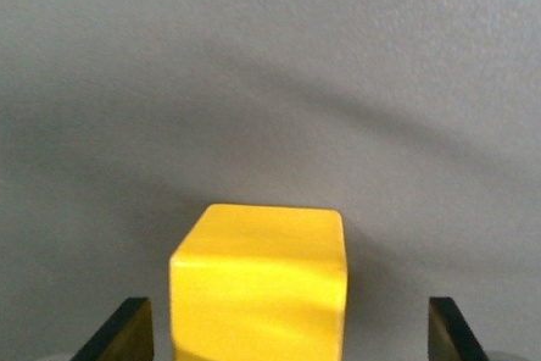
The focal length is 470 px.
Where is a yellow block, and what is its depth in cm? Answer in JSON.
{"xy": [257, 272], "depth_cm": 12.2}
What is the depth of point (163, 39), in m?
0.164
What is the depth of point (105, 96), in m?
0.167
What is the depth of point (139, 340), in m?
0.141
